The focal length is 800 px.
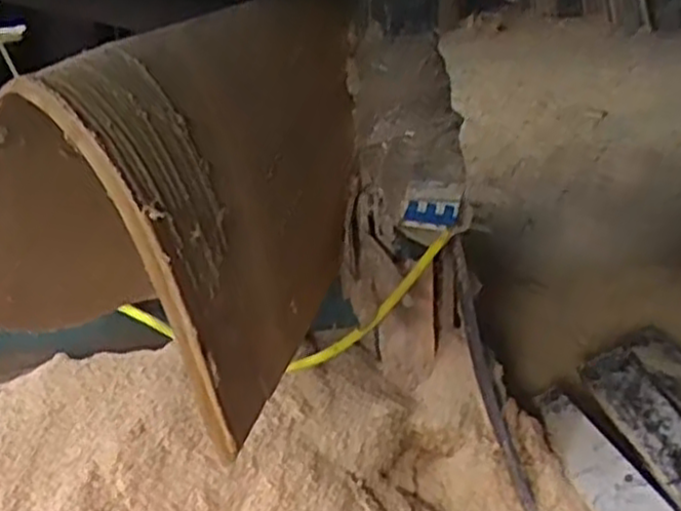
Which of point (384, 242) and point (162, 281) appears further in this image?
point (384, 242)

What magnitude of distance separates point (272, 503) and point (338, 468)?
0.081 m

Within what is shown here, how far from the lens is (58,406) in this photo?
80.6 cm

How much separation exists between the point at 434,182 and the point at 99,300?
1.081 ft

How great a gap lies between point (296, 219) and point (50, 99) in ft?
0.872

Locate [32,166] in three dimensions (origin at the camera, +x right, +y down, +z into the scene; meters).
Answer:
(-0.230, -0.066, 0.596)

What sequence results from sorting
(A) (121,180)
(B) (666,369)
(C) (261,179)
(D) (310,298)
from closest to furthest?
(A) (121,180) → (C) (261,179) → (D) (310,298) → (B) (666,369)

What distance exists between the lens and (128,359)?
32.63 inches

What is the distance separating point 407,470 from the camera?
0.899 metres

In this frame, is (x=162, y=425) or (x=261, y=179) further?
(x=162, y=425)

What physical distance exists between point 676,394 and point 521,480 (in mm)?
270

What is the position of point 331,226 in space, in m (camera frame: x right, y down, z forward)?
(-0.009, -0.029, 0.795)

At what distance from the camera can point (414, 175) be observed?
734 millimetres

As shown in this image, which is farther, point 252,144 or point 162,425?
point 162,425

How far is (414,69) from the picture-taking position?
28.42 inches

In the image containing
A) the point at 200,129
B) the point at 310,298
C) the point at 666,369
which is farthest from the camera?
the point at 666,369

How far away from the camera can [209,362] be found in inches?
22.57

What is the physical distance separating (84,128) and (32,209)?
0.489ft

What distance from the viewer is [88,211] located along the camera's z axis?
2.142 ft

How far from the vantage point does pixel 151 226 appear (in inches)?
20.64

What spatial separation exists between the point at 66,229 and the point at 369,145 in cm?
30.1

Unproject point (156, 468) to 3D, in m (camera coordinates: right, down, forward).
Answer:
(-0.182, 0.210, 0.783)

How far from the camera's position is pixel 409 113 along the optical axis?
74.7 centimetres
